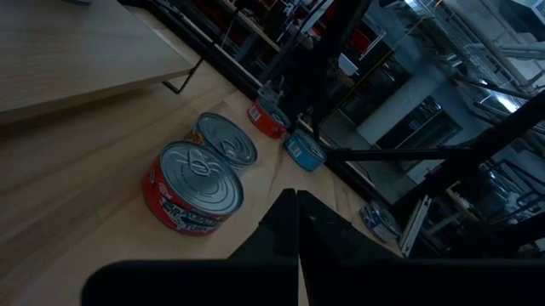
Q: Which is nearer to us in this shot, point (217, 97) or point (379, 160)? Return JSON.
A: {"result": "point (217, 97)"}
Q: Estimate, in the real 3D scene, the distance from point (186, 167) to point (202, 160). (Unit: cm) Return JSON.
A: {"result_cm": 2.4}
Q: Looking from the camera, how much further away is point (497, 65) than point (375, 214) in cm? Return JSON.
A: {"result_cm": 285.3}
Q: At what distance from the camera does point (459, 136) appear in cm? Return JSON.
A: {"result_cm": 363.4}
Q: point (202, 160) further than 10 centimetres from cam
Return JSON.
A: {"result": true}
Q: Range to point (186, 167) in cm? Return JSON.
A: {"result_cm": 23.7}
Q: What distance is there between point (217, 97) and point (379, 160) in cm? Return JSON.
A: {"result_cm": 37.8}
